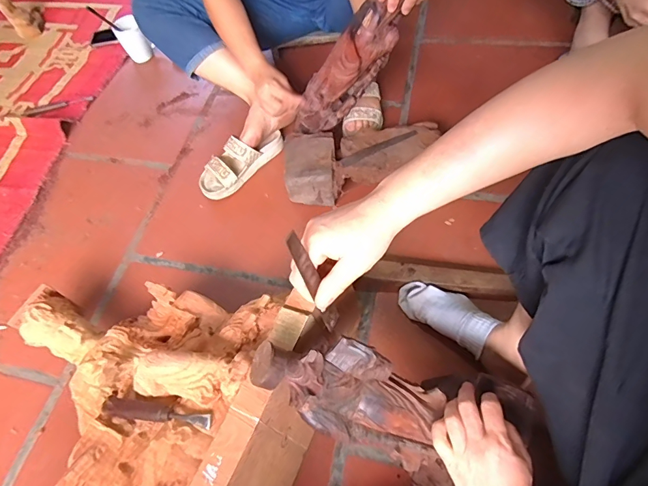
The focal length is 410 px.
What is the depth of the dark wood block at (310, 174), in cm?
85.8
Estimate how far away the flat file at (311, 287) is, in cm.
39.1
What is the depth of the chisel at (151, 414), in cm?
53.3
